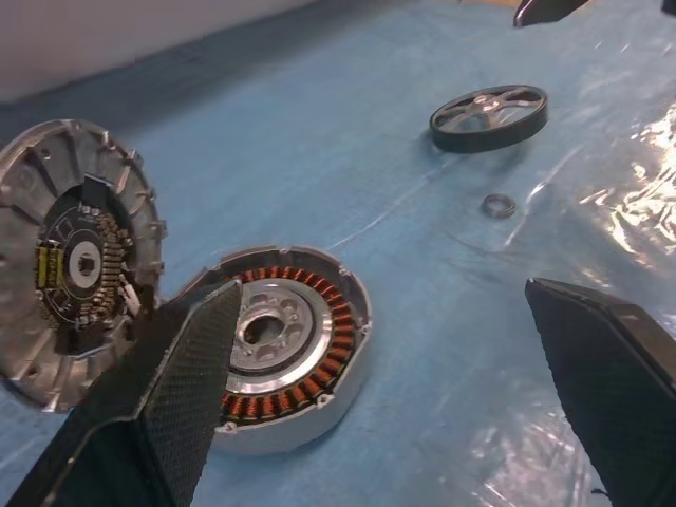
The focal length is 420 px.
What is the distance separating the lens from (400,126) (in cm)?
36.1

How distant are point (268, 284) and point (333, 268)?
0.032m

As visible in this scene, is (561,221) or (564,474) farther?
(561,221)

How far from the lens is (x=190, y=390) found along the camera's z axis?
7.4 cm

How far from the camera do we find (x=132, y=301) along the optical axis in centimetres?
15.8

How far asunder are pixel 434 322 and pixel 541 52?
0.396 metres

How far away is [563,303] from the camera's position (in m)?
0.084

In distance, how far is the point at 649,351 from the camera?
0.067 meters

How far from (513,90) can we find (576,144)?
0.064 metres

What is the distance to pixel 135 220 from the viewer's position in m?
0.158

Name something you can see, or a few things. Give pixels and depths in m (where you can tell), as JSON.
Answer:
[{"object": "small loose metal ring", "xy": [500, 204]}, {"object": "spoked rotor", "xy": [488, 116], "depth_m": 0.310}, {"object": "housing", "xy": [280, 355], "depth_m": 0.169}]

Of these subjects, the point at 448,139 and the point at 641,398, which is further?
the point at 448,139

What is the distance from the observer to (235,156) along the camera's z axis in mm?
343

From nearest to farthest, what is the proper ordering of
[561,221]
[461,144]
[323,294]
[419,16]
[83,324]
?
[83,324], [323,294], [561,221], [461,144], [419,16]

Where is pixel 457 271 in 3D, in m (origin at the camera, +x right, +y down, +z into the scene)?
(0.067, 0.009, 0.235)

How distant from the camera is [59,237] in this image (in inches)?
4.64

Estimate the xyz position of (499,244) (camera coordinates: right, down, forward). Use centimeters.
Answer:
(9.5, -0.7, 24.8)

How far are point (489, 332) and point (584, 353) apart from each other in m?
0.130
